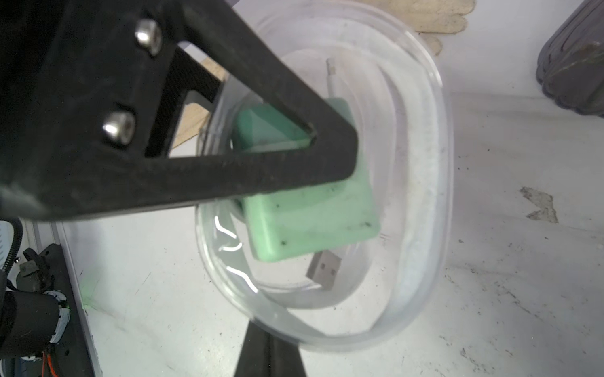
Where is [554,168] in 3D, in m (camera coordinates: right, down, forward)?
(0.228, -0.019, 0.284)

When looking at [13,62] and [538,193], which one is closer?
[13,62]

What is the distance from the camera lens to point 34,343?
274 millimetres

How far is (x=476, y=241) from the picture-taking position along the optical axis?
272 mm

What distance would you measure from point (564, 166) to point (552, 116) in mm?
51

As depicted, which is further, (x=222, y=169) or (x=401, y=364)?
(x=401, y=364)

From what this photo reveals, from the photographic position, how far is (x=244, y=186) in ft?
0.218

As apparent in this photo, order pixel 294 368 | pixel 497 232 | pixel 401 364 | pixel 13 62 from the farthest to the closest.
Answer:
pixel 497 232 → pixel 401 364 → pixel 294 368 → pixel 13 62

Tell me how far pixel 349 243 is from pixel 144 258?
328mm

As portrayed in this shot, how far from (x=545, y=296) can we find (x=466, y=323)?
0.063m

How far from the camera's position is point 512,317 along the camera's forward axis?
0.815 ft

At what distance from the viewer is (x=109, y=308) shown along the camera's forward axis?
0.310 meters

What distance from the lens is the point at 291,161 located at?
74 millimetres

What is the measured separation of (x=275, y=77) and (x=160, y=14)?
31mm

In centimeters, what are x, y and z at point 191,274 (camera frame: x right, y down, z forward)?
(-13.0, 9.2, 30.8)

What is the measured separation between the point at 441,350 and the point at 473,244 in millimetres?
90

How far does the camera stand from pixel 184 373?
0.890ft

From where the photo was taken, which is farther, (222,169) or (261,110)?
(261,110)

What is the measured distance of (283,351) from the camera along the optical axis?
0.076 meters

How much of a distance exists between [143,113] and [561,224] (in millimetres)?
332

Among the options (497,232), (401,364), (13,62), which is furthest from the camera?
(497,232)

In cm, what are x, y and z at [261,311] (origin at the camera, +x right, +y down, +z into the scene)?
(-1.3, 3.5, 8.6)

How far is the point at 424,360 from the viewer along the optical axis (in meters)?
0.247
